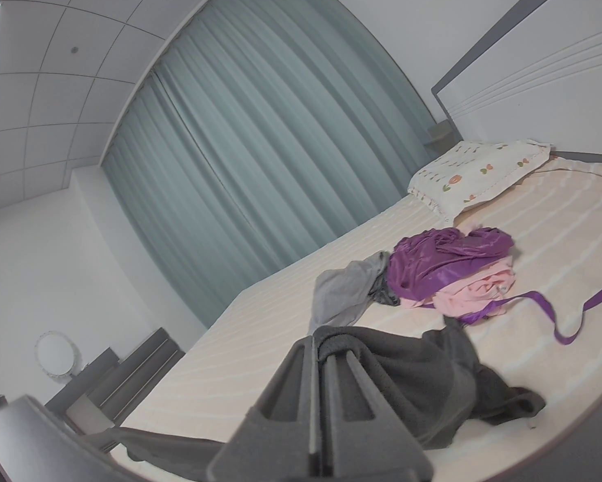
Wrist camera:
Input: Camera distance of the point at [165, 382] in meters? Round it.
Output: 0.9 meters
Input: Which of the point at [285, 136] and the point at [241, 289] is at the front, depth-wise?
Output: The point at [285, 136]
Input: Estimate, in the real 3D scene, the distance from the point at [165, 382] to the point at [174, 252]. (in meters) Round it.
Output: 1.7 meters
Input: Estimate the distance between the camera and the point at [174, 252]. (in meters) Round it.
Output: 2.3 meters
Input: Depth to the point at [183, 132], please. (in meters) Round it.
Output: 1.7 meters
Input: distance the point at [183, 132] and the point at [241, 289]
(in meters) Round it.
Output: 1.7 meters
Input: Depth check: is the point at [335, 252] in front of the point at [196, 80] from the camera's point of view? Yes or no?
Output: Yes
